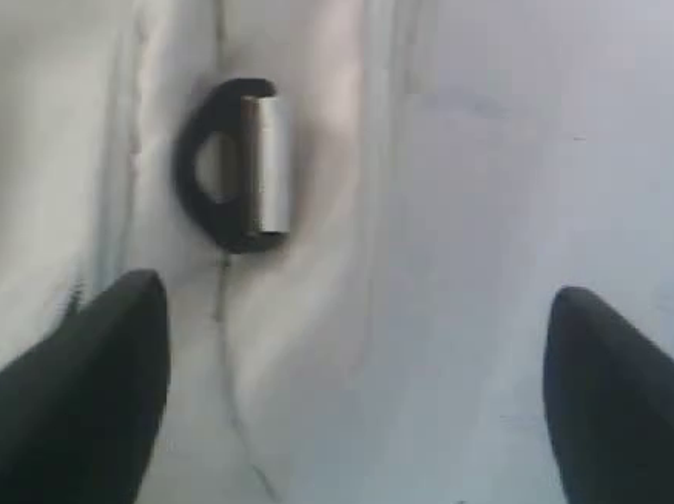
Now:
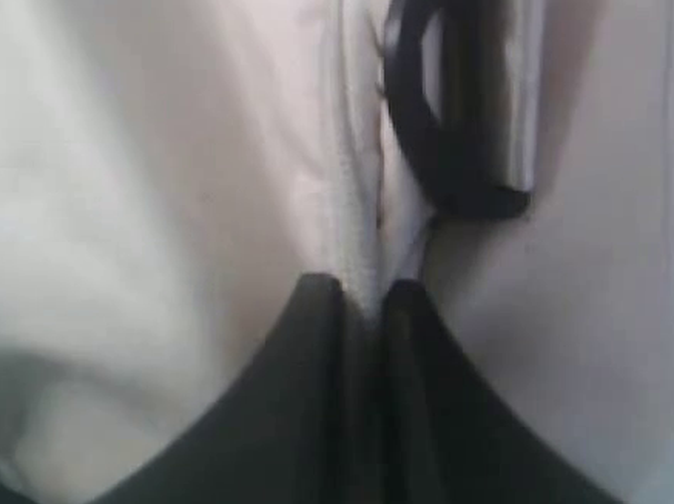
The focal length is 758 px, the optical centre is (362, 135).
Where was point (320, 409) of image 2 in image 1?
on the gripper
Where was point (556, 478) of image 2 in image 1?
on the gripper
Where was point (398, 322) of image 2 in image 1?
on the gripper
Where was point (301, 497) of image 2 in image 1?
on the gripper
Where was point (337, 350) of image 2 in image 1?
on the gripper
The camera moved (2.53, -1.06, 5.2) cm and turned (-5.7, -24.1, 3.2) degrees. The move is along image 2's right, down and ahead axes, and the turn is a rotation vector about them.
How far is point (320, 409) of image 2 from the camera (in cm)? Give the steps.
Same point in image 1: it moves with the camera, so can't triangulate
Depth: about 8.0 cm
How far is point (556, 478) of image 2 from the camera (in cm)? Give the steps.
Same point in image 1: it moves with the camera, so can't triangulate
Depth: about 6.9 cm
